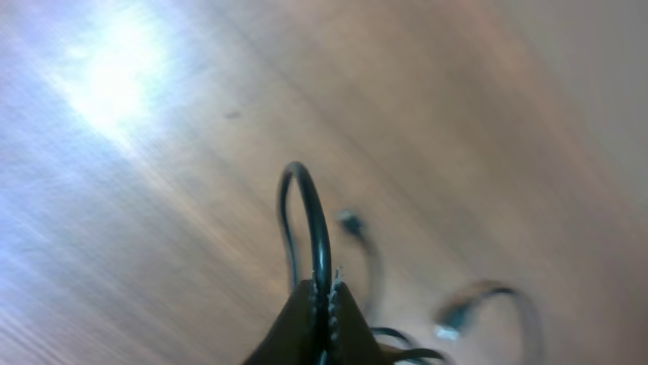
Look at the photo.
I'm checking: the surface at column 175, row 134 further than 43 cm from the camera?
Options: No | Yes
No
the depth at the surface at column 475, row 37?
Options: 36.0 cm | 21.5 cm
36.0 cm
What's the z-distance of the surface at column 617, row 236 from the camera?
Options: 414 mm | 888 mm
414 mm
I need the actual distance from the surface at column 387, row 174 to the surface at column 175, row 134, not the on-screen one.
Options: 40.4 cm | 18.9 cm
18.9 cm
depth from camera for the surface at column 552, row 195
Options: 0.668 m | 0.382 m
0.382 m
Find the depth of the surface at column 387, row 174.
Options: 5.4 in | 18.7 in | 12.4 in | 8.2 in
12.4 in
